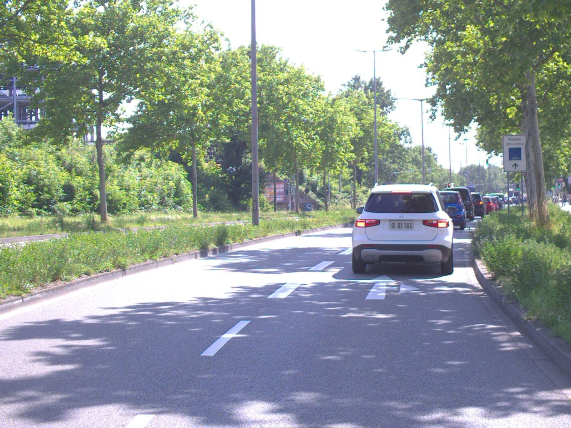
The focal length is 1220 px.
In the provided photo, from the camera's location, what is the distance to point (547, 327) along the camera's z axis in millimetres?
12485

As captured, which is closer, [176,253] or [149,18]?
[176,253]

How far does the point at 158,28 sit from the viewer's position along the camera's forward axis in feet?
161

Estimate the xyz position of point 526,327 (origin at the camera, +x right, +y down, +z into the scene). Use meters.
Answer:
(2.71, 1.27, 13.75)

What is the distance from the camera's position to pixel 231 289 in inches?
744

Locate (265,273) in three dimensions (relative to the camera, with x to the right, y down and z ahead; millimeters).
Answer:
(-368, 1107, 22895)

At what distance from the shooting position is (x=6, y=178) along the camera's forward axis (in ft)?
225

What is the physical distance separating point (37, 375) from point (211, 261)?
15946mm

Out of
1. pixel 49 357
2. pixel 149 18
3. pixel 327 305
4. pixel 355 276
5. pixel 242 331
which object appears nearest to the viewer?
pixel 49 357

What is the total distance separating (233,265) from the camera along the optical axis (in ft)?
82.5

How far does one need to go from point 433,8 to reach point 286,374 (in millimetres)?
26692

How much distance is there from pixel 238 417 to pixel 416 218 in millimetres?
13030

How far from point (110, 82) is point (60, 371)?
1720 inches

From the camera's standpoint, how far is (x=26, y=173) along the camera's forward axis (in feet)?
226

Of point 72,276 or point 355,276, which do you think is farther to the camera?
point 355,276

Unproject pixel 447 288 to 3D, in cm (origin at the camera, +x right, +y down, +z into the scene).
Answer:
(257, 118, 1939)

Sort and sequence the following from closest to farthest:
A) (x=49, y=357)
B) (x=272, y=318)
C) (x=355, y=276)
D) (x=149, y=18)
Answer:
(x=49, y=357) → (x=272, y=318) → (x=355, y=276) → (x=149, y=18)

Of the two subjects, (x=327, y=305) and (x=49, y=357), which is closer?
(x=49, y=357)

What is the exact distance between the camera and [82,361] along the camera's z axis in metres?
11.1

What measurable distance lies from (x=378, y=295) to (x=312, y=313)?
2.70m

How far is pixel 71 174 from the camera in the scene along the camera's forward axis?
78.9 meters

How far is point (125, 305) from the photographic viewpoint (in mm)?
16279

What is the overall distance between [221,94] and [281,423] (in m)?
56.6
